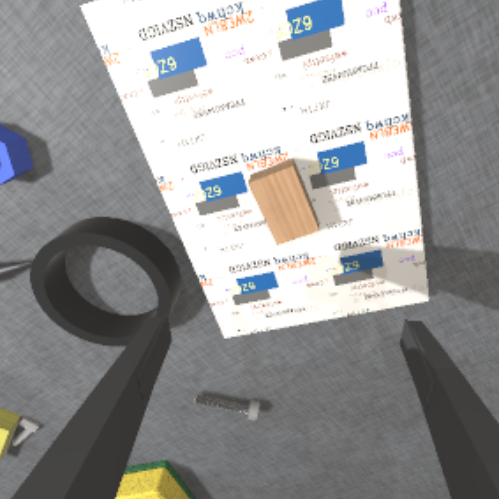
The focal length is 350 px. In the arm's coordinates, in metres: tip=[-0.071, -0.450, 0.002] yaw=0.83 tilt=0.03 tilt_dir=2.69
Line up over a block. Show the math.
Block: pixel (284, 201)
Going straight down, the gripper lands at: (287, 229)
Gap right in the picture ≈ -0.002 m
Gap up in the picture ≈ 0.026 m
Picture right, in the arm's axes = (cos(yaw), sin(yaw)) = (cos(0.83), sin(0.83)) = (0.675, 0.738)
Picture up, in the arm's axes = (-sin(yaw), cos(yaw)) = (-0.738, 0.675)
Move = gap right × picture right + gap up × picture up = -0.002 × (0.675, 0.738) + 0.026 × (-0.738, 0.675) = (-0.021, 0.016) m
Target = tip + move = (-0.071, -0.450) + (-0.021, 0.016) = (-0.092, -0.434) m
Distance to move = √((-0.021)² + 0.016²) = 0.026 m
Lined up already (within 0.02 m)? 0.026 ≥ 0.02, so no
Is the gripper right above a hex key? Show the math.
Hex key: pixel (27, 431)
Going straight down, the gripper lands at: (287, 229)
Gap right in the picture ≈ -0.244 m
Gap up in the picture ≈ -0.221 m
Picture right, in the arm's axes = (cos(yaw), sin(yaw)) = (cos(0.83), sin(0.83)) = (0.675, 0.738)
Picture up, in the arm's axes = (-sin(yaw), cos(yaw)) = (-0.738, 0.675)
Move = gap right × picture right + gap up × picture up = -0.244 × (0.675, 0.738) + (-0.221) × (-0.738, 0.675) = (-0.002, -0.329) m
Target = tip + move = (-0.071, -0.450) + (-0.002, -0.329) = (-0.073, -0.779) m
Distance to move = √((-0.002)² + (-0.329)²) = 0.329 m
Lined up (within 0.02 m)? 0.329 ≥ 0.02, so no
